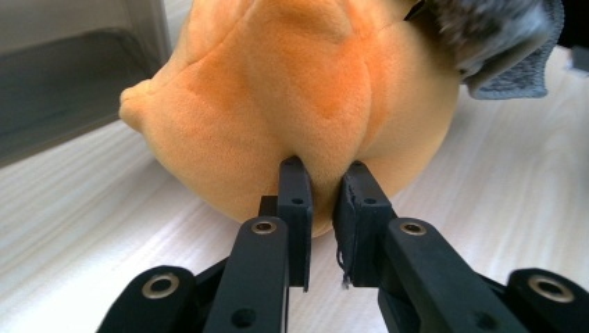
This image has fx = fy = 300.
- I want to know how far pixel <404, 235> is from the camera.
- 7 cm
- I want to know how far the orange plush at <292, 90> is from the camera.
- 11 cm
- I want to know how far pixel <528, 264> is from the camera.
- 16 cm
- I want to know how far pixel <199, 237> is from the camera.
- 16 cm
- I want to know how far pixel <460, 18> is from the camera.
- 12 cm
